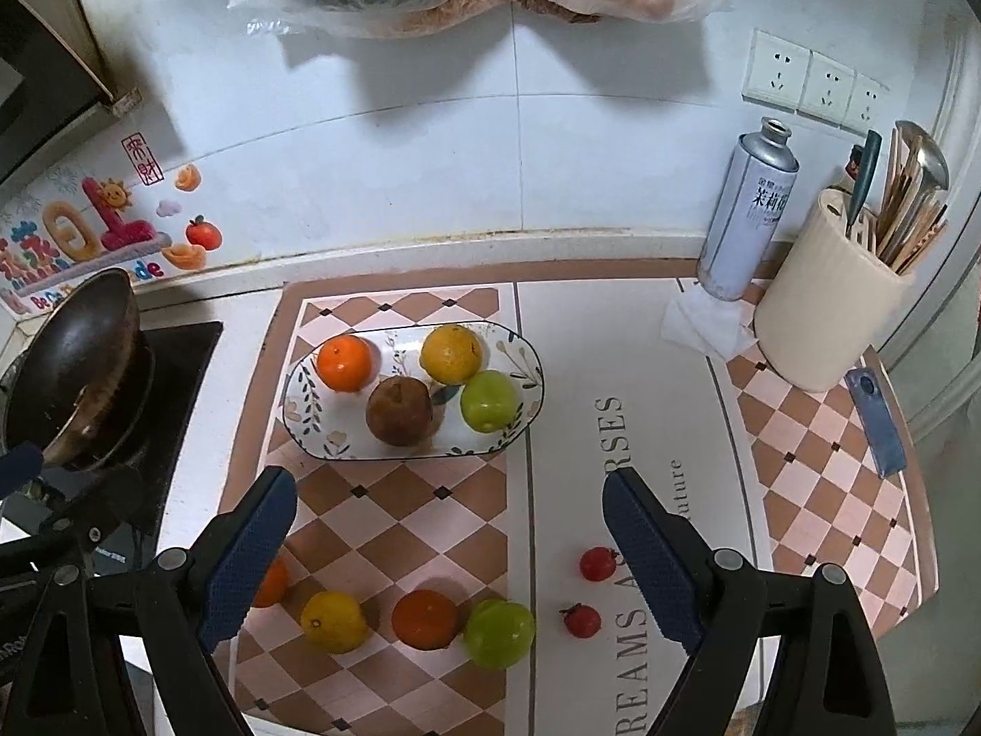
To centre the oval flower-patterned plate seen at (x=308, y=430) in a zoomed-in view, which direction should the image itself be dragged, right or left?
right
Should a centred tool travel towards or away from the right side of the frame to grab the yellow fruit seen at (x=334, y=621)?
away from
Does the yellow fruit seen at (x=334, y=621) fail to be farther from the lens than the yellow citrus?
yes
If an editor dragged the two together until they overlapped, respecting occlusion by depth, which of the yellow fruit seen at (x=334, y=621) or the yellow citrus would get covered?
the yellow citrus
